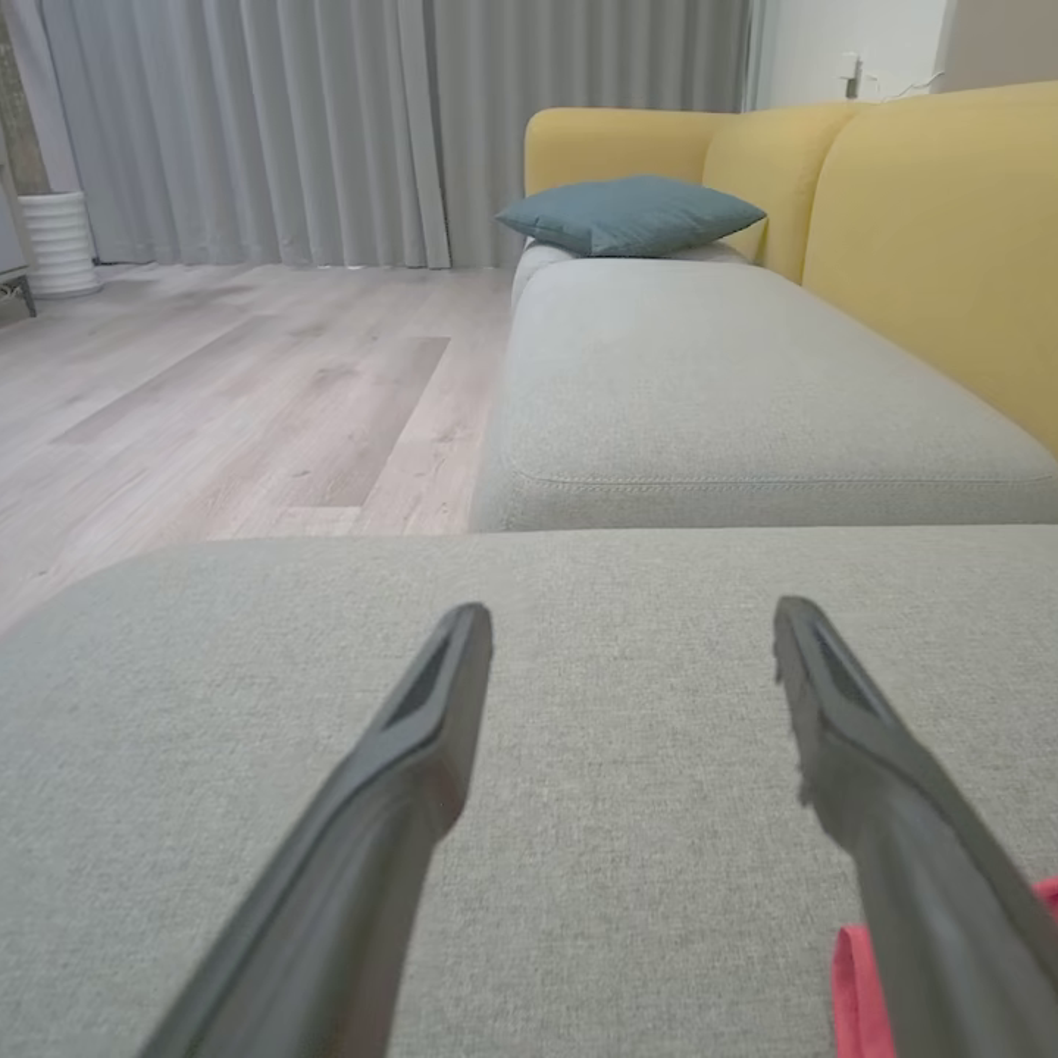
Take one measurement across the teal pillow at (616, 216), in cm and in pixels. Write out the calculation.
True size ≈ 64.6 cm
Edges: (498, 216), (764, 216)
Size in the image = 764 - 498 = 266 px
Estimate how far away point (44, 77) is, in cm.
288.0
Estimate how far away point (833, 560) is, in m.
0.412
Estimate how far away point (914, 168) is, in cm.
105.9
